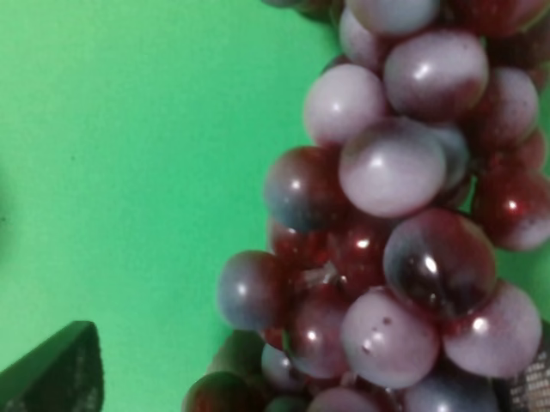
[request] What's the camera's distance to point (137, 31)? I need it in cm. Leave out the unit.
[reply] 18.0
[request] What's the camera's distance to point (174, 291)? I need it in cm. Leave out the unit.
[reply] 19.1
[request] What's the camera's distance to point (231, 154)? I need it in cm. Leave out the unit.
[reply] 18.3
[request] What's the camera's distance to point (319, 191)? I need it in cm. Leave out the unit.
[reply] 12.5
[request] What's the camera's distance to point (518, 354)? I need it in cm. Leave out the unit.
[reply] 10.7
